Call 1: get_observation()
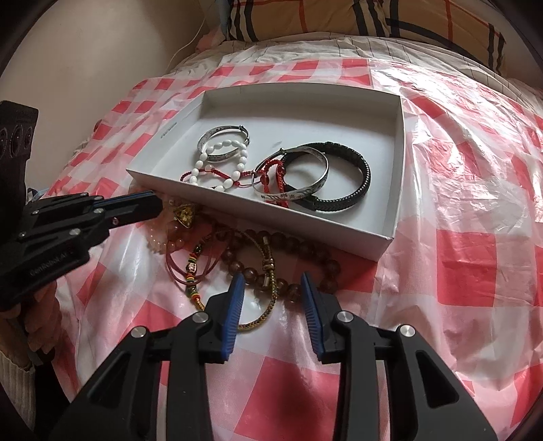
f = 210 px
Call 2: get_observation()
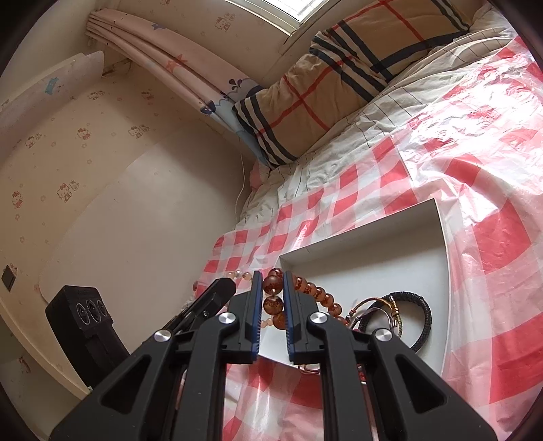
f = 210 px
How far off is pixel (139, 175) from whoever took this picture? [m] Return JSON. {"result_m": 0.85}
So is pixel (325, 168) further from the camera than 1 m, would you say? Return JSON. {"result": false}
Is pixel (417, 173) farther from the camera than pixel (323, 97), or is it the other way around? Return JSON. {"result": "pixel (323, 97)"}
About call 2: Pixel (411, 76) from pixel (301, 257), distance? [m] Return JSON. {"result_m": 0.63}
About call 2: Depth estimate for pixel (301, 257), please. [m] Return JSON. {"result_m": 0.36}
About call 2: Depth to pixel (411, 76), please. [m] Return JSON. {"result_m": 0.39}
